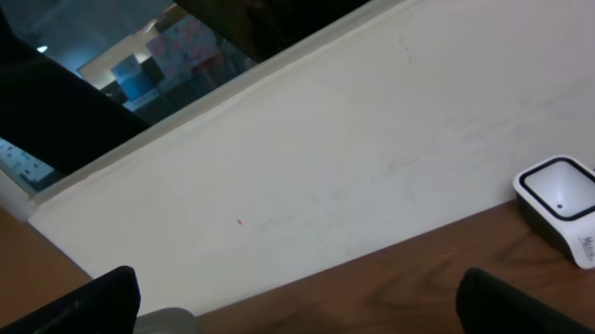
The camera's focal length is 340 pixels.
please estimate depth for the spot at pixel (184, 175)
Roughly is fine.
55 cm
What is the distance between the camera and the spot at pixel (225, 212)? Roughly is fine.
58 cm
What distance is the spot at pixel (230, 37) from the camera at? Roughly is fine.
49 cm
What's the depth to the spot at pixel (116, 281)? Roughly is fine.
9 cm
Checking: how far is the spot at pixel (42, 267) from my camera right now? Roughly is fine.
59 cm
